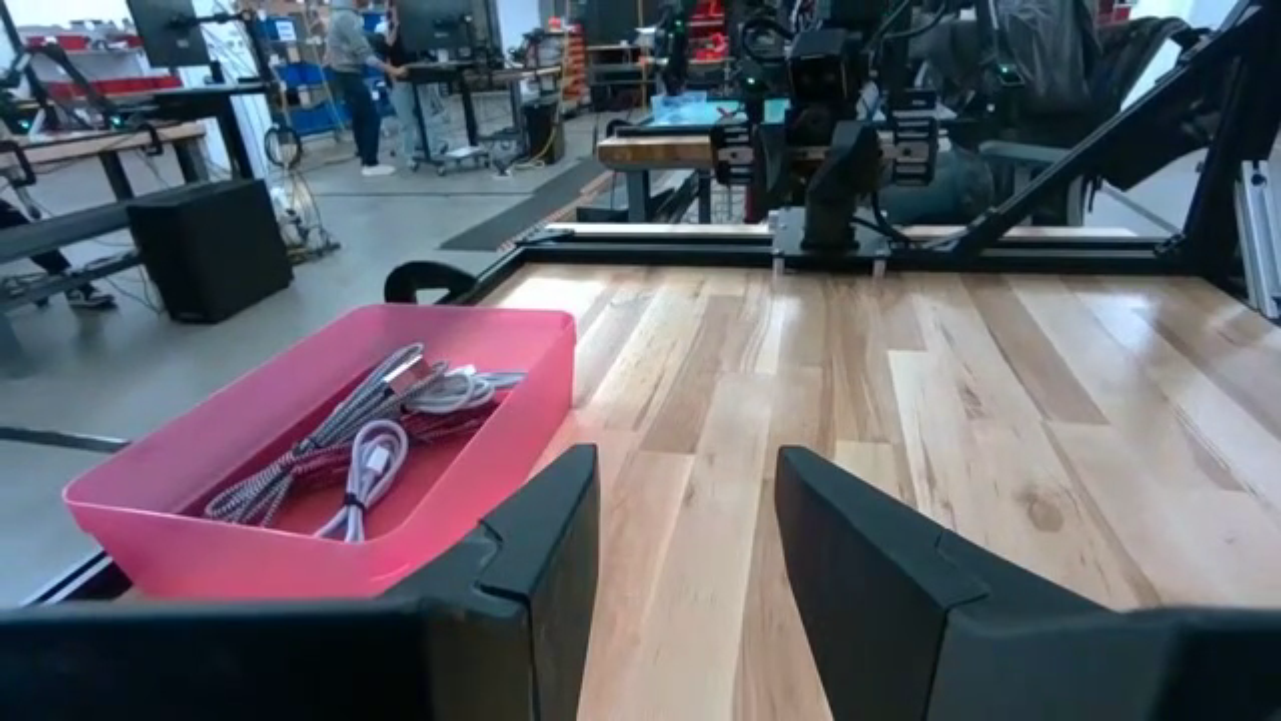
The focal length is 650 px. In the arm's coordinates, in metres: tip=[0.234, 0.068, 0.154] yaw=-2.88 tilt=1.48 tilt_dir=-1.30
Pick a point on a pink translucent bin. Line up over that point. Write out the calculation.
Pink translucent bin: at (189, 557)
Going straight down, the gripper lands: below the picture
Error right in the picture ≈ -0.230 m
Error up in the picture ≈ 0.138 m
Picture right, in the arm's axes = (cos(yaw), sin(yaw)) = (cos(-2.88), sin(-2.88)) = (-0.966, -0.259)
Picture up, in the arm's axes = (-sin(yaw), cos(yaw)) = (0.259, -0.966)
Move = error right × picture right + error up × picture up = -0.230 × (-0.966, -0.259) + 0.138 × (0.259, -0.966) = (0.258, -0.074) m
Target = tip + move = (0.234, 0.068) + (0.258, -0.074) = (0.492, -0.006) m
Length of the move = √(0.258² + (-0.074)²) = 0.268 m
Lined up before moving (within 0.02 m)? 0.268 ≥ 0.02, so no
